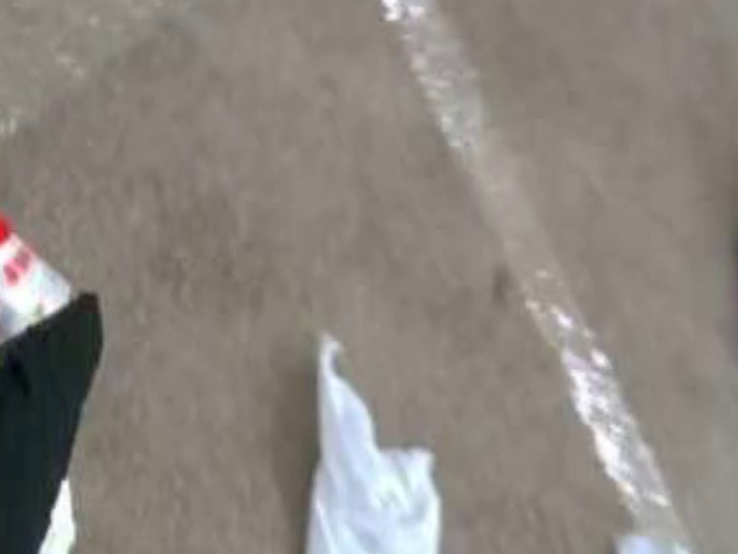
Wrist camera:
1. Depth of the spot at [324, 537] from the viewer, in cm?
39.3 centimetres.
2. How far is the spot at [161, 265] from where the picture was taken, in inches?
15.0 inches.
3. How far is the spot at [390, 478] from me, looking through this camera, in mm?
419 millimetres.
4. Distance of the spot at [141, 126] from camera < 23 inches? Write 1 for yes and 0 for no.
1
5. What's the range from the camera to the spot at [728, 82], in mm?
721 millimetres.
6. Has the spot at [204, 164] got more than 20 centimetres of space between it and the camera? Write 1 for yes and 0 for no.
1
